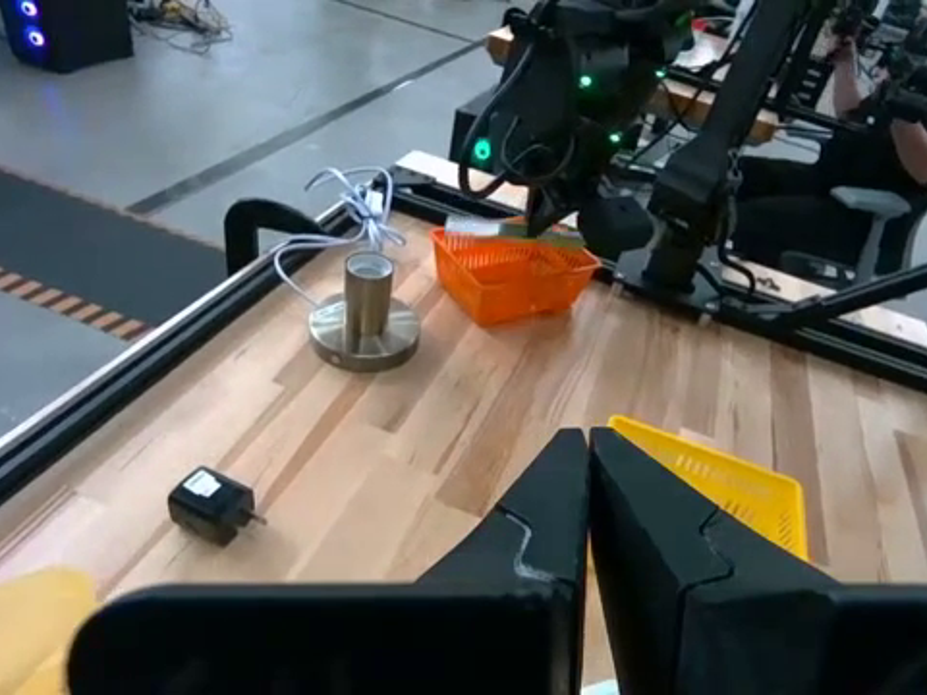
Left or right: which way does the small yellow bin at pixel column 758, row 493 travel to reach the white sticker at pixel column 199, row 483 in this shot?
left
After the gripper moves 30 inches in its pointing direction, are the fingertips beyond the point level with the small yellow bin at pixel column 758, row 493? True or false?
True.
